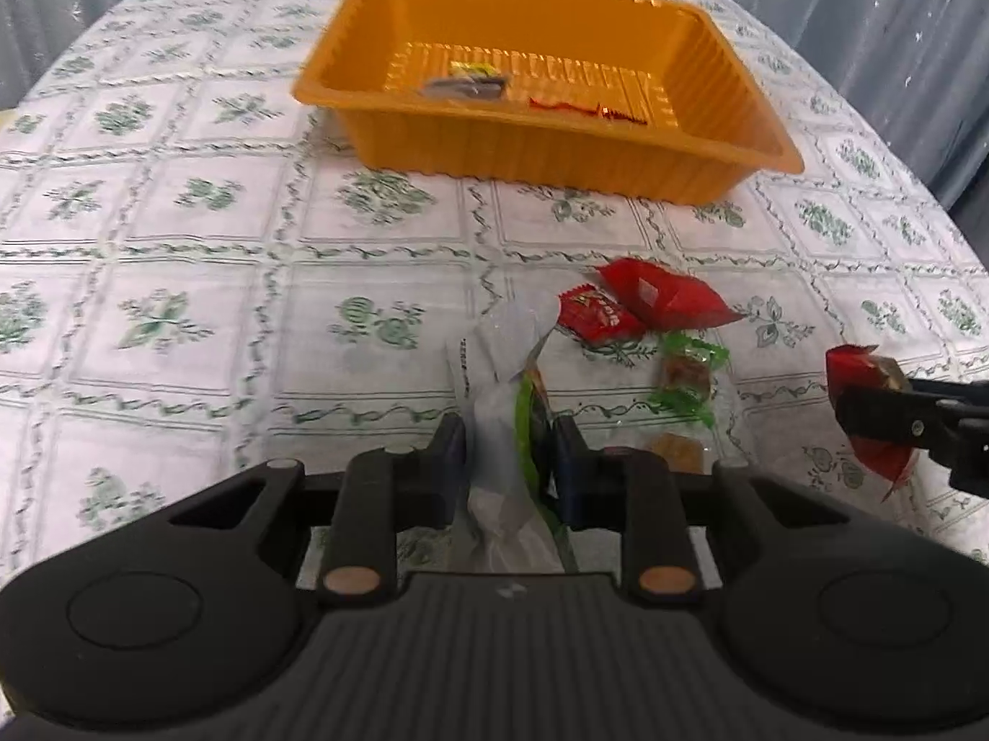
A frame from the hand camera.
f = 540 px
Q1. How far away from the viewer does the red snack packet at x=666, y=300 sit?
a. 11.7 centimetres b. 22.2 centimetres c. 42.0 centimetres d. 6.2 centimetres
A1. b

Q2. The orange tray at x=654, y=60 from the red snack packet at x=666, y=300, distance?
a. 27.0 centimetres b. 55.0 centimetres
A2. a

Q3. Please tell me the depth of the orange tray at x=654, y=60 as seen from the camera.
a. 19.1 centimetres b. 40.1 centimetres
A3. b

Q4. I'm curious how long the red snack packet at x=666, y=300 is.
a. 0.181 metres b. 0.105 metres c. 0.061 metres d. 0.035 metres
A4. c

